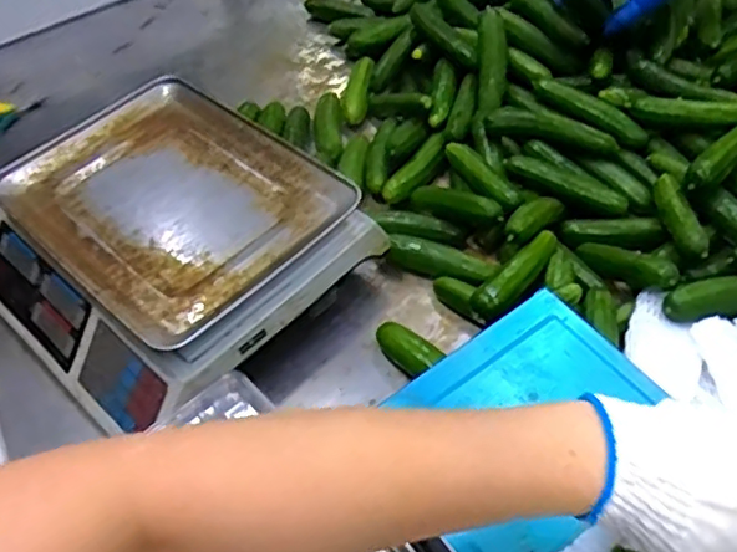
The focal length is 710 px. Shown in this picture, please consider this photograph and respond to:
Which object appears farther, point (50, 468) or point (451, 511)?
point (451, 511)

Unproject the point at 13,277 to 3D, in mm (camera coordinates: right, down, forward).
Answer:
(-364, 2, 738)

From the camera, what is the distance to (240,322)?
613mm

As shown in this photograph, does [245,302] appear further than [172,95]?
No

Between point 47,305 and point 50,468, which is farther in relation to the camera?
point 47,305

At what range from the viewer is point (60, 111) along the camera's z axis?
103.2 centimetres

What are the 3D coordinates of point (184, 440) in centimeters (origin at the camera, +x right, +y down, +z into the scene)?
(-7.2, 6.5, 28.2)

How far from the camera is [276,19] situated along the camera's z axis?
3.490ft

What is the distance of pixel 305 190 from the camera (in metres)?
0.690

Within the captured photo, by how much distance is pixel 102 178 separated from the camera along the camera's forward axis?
735mm

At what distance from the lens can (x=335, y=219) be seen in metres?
0.646

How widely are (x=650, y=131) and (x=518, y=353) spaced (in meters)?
0.431

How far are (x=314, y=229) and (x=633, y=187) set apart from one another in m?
0.357

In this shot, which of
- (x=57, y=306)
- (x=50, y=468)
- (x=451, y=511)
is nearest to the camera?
(x=50, y=468)

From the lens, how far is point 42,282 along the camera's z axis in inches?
27.86

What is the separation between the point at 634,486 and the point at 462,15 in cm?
77.2

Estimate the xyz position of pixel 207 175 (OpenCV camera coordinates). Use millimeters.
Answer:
(-163, -101, 722)

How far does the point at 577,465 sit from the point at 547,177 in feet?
1.602

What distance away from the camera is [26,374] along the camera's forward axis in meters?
0.697

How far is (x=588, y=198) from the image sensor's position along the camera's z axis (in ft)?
2.393

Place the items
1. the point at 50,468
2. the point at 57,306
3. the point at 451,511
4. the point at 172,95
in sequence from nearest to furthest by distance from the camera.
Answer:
the point at 50,468 < the point at 451,511 < the point at 57,306 < the point at 172,95

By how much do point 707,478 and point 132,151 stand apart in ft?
2.108

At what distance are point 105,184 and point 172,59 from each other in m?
0.455
